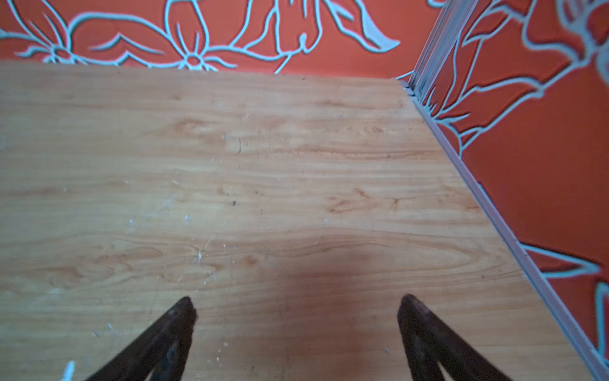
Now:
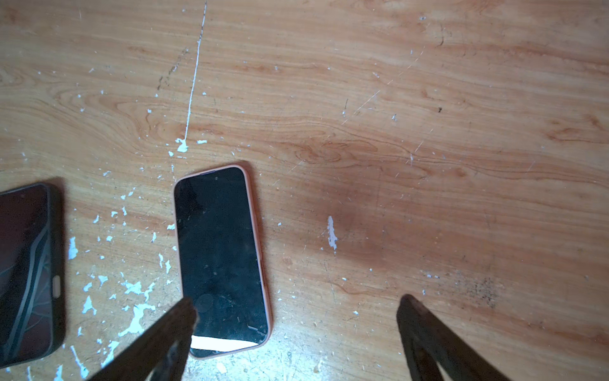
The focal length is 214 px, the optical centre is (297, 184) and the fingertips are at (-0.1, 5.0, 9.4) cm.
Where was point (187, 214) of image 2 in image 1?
out of view
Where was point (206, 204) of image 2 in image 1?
out of view
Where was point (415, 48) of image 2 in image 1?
[216, 157]
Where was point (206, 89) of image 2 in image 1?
out of view
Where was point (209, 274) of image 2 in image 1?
out of view
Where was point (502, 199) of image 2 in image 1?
[294, 279]
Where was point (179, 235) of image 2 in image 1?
out of view
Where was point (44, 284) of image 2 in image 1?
out of view
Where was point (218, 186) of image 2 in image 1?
out of view
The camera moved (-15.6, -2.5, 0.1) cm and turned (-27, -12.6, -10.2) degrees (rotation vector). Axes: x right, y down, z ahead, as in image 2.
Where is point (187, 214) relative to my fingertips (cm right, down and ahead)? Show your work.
Same point in image 1: out of view, so can't triangulate
Estimated depth ≈ 20.2 cm
Right of the camera = (x - centre x) × depth / focal length = (187 - 297) × 20.2 / 214 = -10.4 cm
Down from the camera = (y - centre y) × depth / focal length = (214 - 184) × 20.2 / 214 = 2.8 cm
From the fingertips = (right, down, depth) - fingertips = (-10.4, 2.8, 20.2) - (-0.1, 5.0, 9.4) = (-10.3, -2.2, 10.8) cm
Is that point where the fingertips would close? no
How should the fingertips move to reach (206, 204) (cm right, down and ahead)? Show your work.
Same point in image 1: out of view, so can't triangulate
Estimated depth ≈ 20.2 cm
Right of the camera = (x - centre x) × depth / focal length = (206 - 297) × 20.2 / 214 = -8.6 cm
Down from the camera = (y - centre y) × depth / focal length = (204 - 184) × 20.2 / 214 = 1.9 cm
From the fingertips = (right, down, depth) - fingertips = (-8.6, 1.9, 20.2) - (-0.1, 5.0, 9.4) = (-8.5, -3.1, 10.8) cm
Is that point where the fingertips would close? no
